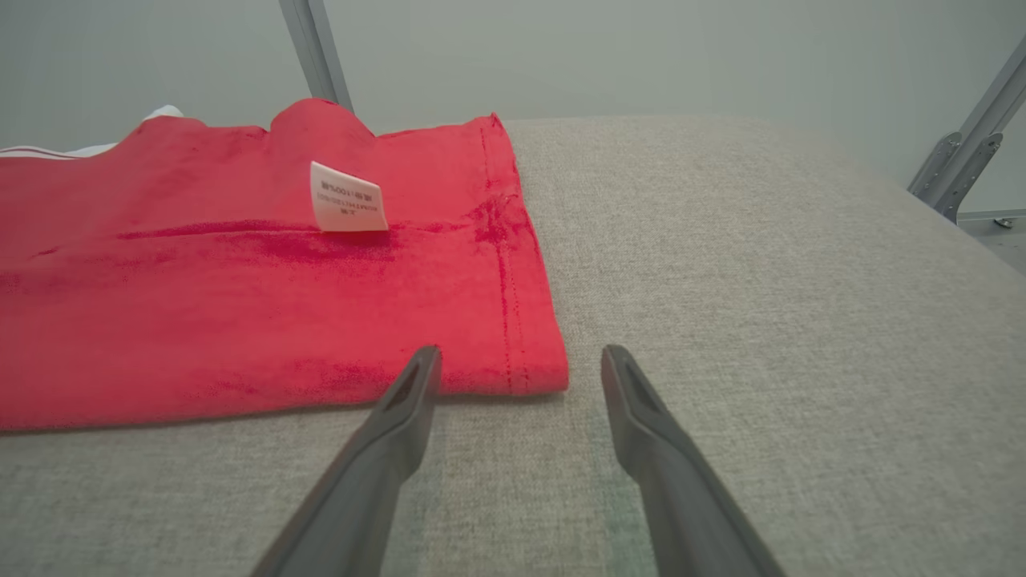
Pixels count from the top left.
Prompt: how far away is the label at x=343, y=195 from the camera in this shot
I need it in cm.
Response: The label at x=343, y=195 sits about 14.3 cm away.

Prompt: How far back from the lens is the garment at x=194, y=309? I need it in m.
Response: Depth: 0.138 m.

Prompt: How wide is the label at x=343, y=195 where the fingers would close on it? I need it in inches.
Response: Best guess: 0.9 in.

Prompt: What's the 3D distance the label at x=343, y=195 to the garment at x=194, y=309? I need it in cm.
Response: Roughly 6.6 cm in a straight line.

